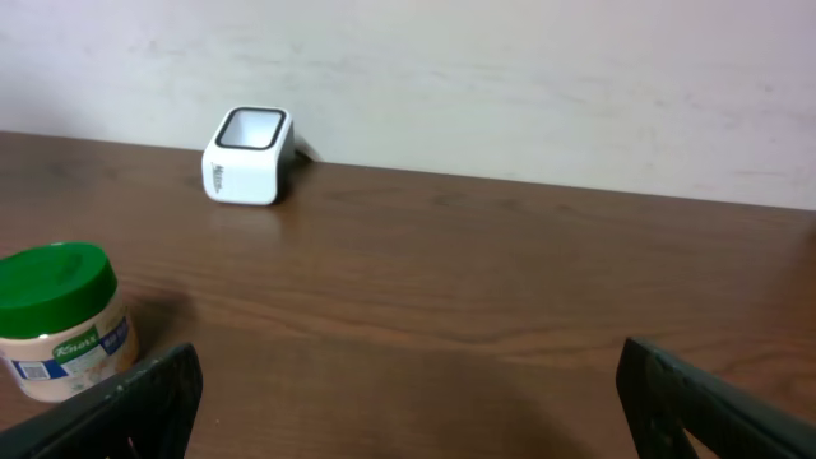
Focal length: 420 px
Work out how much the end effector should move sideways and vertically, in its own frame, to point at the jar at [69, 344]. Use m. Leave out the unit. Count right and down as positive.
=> [-0.19, 0.09]
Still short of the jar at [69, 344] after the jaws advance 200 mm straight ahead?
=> no
